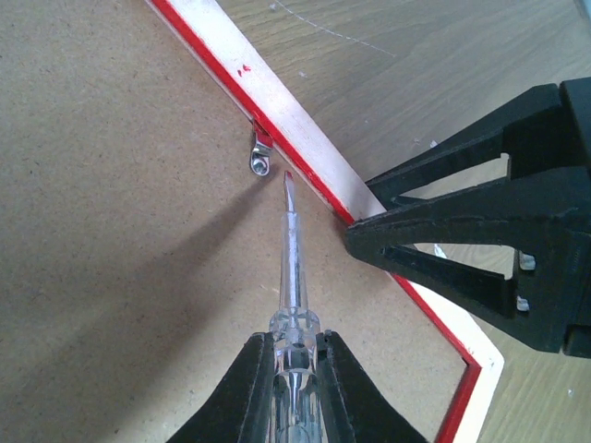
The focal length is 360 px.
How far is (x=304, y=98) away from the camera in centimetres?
16.4

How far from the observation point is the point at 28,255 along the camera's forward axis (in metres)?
0.097

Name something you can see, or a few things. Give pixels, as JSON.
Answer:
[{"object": "clear-handled screwdriver", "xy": [293, 268]}]

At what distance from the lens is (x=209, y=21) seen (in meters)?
0.124

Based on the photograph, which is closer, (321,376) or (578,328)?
(321,376)

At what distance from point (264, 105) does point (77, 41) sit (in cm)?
6.1

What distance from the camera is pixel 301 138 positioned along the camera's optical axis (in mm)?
137

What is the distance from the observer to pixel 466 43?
0.776ft

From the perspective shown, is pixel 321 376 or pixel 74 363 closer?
pixel 321 376

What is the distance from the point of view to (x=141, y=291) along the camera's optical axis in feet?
0.361

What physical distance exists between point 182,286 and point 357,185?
79mm

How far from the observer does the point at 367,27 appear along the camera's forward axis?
0.190 m

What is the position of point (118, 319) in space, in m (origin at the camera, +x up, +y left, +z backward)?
(-0.028, 0.052, -0.106)

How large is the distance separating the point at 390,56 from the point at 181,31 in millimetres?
119

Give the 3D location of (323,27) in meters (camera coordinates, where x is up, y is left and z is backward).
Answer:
(0.096, -0.014, -0.174)

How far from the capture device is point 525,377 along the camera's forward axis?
0.232m

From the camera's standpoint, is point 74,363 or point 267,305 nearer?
point 74,363

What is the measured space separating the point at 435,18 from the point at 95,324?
24.4 cm
